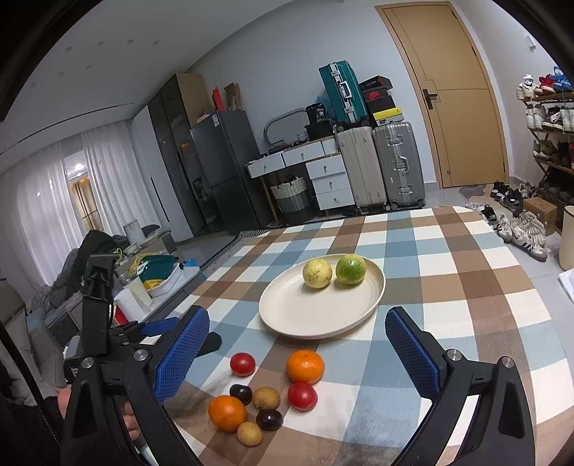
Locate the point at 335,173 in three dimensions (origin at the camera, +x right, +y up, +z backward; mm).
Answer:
(376, 733, -2054)

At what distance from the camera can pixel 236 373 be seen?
0.788 feet

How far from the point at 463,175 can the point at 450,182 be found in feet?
0.734

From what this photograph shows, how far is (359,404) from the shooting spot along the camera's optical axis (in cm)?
17.2

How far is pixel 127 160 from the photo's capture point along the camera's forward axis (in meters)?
2.727

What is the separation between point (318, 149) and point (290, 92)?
0.944 m

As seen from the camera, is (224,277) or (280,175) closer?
(224,277)

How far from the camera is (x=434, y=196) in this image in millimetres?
2083

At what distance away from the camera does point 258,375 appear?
24.4 centimetres

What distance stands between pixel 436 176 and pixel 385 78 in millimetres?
1298

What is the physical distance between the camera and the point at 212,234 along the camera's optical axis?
3420 mm

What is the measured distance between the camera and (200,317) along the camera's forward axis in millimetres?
100

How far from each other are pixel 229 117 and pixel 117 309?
2.390 metres

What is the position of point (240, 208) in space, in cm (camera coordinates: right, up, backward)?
(-71.1, 49.8, -267.7)

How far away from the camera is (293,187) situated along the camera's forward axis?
2.295m

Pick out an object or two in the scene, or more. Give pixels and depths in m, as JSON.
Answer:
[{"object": "green-yellow fruit", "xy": [351, 269], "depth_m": 0.330}, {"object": "yellow fruit", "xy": [316, 273], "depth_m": 0.348}, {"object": "red tomato", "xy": [242, 364], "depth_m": 0.240}, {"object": "cream plate", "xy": [305, 315], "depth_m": 0.321}]

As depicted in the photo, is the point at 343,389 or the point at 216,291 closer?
the point at 343,389

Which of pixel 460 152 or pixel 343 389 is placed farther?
pixel 460 152
